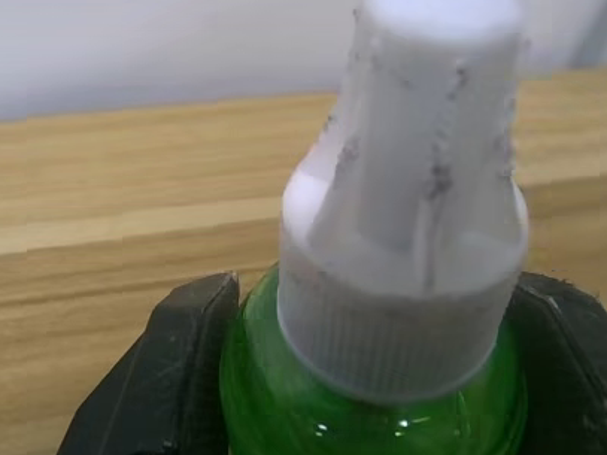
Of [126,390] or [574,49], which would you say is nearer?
[126,390]

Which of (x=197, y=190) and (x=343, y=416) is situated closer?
(x=343, y=416)

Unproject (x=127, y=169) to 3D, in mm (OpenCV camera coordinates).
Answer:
(-45, -15, 151)

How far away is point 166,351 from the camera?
6.7 cm

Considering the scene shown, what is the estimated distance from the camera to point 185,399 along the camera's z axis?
6.2 cm

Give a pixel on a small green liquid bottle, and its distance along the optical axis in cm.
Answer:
(376, 446), 6.4 cm

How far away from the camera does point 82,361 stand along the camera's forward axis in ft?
0.351

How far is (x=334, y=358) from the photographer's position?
62mm

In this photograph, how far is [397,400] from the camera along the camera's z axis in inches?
2.49

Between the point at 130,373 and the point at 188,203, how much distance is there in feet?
0.260

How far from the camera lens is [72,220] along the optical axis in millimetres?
135

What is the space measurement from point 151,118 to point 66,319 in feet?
0.247

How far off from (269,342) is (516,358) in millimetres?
32

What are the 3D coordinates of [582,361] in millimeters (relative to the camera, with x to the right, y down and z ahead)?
(31, 15, 65)

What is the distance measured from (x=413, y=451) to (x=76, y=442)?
3.6 centimetres

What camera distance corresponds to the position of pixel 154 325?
0.234ft

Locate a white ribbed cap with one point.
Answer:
(410,188)

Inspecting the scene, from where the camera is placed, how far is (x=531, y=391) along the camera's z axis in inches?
2.87
